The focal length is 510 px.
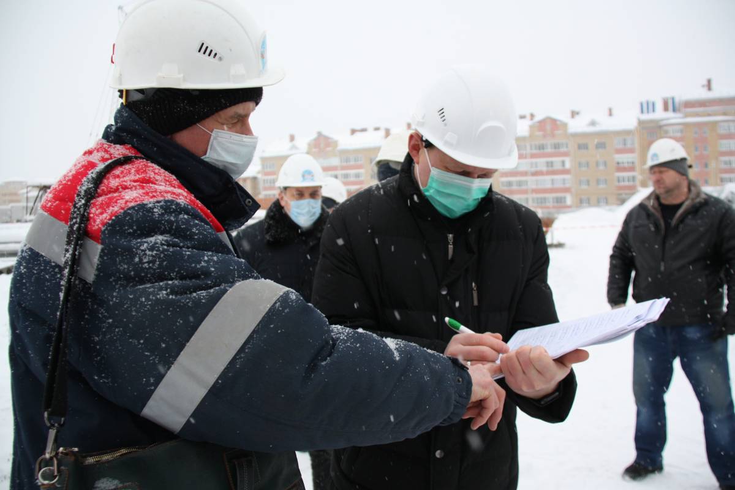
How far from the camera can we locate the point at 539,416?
2.02 meters

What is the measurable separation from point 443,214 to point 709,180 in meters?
72.6

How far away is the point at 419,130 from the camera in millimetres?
2338

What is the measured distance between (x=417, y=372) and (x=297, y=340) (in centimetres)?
32

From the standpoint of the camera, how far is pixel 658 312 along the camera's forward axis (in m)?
1.54

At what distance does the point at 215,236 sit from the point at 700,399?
4.58m

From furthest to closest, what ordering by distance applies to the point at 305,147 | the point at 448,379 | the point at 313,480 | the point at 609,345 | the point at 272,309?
the point at 305,147
the point at 609,345
the point at 313,480
the point at 448,379
the point at 272,309

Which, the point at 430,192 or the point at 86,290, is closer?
the point at 86,290

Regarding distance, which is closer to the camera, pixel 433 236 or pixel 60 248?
pixel 60 248

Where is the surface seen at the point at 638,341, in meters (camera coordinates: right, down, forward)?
(2.45, 0.87, 4.64)

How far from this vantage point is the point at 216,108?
1474mm

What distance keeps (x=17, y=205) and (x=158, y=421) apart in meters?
8.70

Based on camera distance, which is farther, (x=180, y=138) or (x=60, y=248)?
(x=180, y=138)

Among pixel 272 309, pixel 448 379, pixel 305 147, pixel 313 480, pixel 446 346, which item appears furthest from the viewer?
pixel 305 147

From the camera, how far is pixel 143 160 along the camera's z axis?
1.21m

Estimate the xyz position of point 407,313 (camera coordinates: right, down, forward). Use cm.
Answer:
(16, 28, 207)

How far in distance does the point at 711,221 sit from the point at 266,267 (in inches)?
153

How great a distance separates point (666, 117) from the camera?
6225cm

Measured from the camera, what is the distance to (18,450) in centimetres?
120

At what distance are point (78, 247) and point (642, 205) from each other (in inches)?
194

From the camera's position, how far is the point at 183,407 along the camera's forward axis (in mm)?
1009

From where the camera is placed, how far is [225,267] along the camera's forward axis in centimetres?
104

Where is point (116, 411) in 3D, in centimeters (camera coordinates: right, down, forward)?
(-53, 35, 108)
